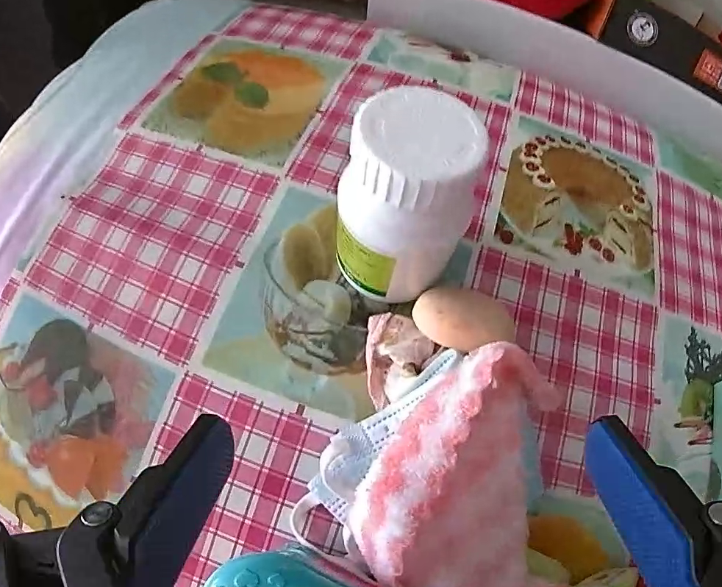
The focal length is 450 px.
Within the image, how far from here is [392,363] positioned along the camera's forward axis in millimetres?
199

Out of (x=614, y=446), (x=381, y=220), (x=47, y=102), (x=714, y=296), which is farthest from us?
(x=47, y=102)

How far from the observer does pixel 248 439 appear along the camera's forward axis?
0.198m

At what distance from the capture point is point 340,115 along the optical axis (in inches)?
11.25

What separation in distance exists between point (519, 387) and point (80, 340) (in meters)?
0.216

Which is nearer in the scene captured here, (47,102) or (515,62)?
(47,102)

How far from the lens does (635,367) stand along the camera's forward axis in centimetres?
22.0

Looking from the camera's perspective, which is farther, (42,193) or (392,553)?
(42,193)

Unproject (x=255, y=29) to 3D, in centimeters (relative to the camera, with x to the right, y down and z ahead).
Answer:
(-9.3, -21.9, 32.5)

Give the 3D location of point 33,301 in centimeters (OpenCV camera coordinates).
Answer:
(-19.1, 0.5, 21.1)

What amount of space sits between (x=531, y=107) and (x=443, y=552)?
11.83 inches

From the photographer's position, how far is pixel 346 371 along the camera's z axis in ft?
0.708

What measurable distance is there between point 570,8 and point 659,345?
11.62 inches

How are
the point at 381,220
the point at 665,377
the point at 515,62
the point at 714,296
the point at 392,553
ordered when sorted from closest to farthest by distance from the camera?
the point at 392,553
the point at 381,220
the point at 665,377
the point at 714,296
the point at 515,62

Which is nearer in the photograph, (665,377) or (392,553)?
(392,553)

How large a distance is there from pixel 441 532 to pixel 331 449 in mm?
58

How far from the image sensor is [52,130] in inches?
10.63

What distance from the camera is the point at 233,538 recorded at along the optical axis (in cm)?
17.8

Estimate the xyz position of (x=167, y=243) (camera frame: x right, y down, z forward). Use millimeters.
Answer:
(-109, -28, 236)

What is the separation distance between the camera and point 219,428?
0.105m

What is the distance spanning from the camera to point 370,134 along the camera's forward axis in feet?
0.490

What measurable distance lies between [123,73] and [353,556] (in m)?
0.366

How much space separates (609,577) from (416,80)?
33.2 centimetres
